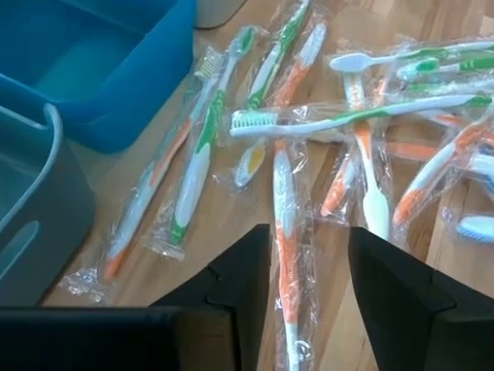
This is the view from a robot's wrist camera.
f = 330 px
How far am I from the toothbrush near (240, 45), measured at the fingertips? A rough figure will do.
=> It measures 9in.
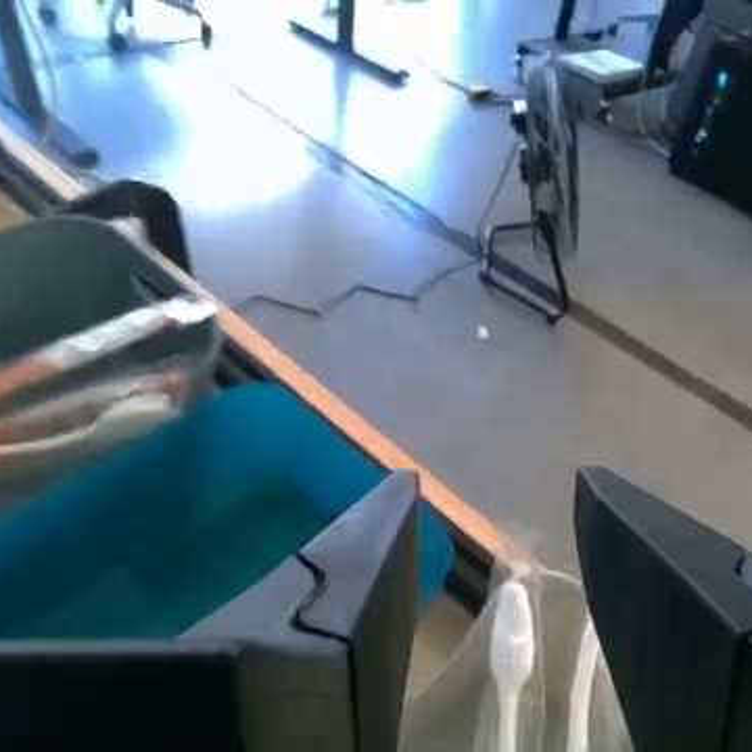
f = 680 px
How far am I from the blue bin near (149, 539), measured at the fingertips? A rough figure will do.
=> It measures 10in.
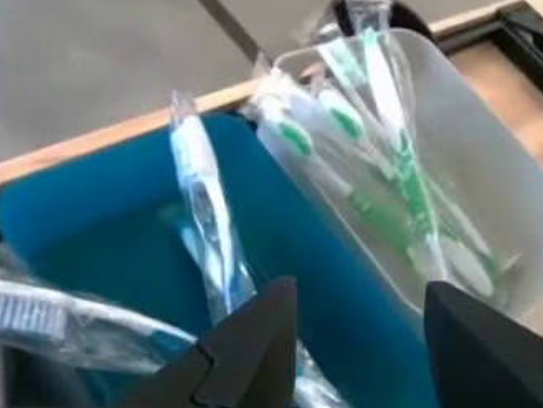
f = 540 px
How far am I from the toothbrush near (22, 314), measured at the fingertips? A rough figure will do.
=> It measures 5in.
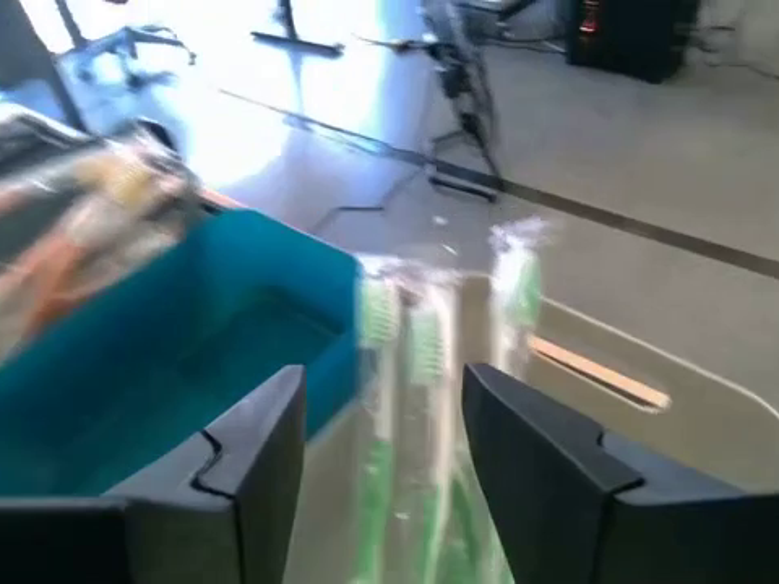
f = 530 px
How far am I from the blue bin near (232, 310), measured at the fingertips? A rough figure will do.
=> It measures 9in.
